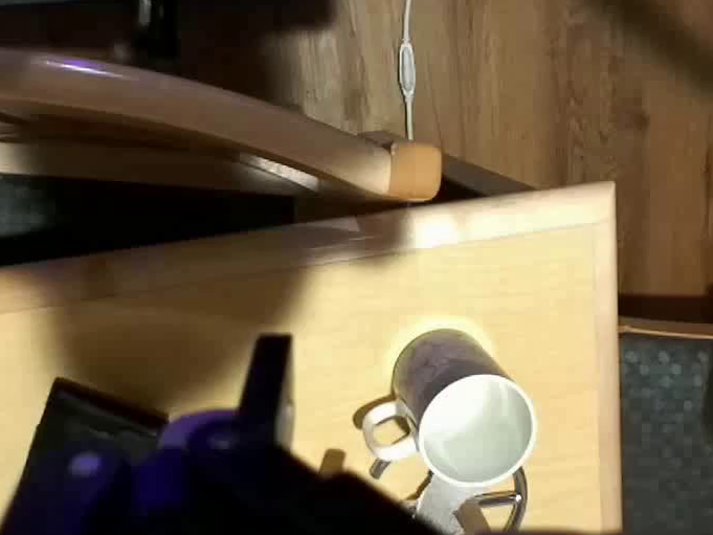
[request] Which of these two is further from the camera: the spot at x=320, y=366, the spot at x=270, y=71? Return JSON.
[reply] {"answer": "spot at x=270, y=71"}
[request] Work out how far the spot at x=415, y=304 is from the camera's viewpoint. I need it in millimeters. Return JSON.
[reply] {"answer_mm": 570}
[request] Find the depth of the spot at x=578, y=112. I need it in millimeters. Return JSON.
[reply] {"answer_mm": 1423}
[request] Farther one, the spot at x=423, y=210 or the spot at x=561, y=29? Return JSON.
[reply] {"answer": "spot at x=561, y=29"}
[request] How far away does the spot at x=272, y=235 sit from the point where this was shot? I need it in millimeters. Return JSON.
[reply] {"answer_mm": 540}
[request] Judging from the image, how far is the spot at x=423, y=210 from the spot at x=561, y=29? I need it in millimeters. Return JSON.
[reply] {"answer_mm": 964}
